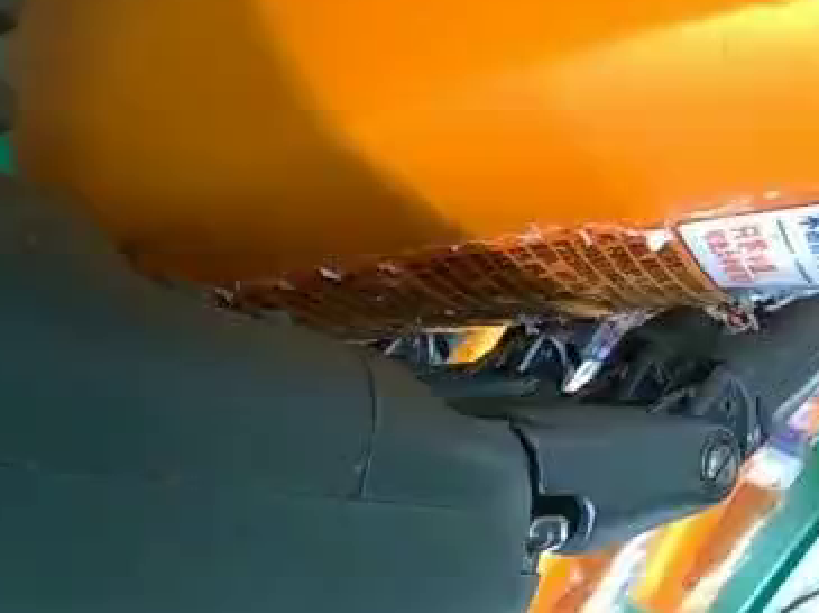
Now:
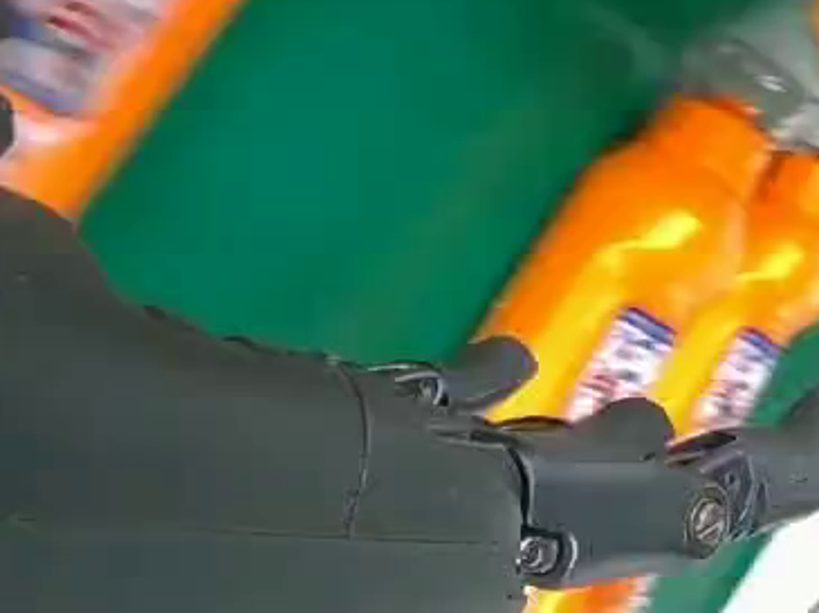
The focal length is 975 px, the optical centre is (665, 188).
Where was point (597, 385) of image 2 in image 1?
hidden
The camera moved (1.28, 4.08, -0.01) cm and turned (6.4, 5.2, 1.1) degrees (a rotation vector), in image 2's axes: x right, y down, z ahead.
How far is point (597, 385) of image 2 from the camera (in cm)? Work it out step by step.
Match in image 1: hidden, so can't triangulate
Depth ≈ 38.7 cm
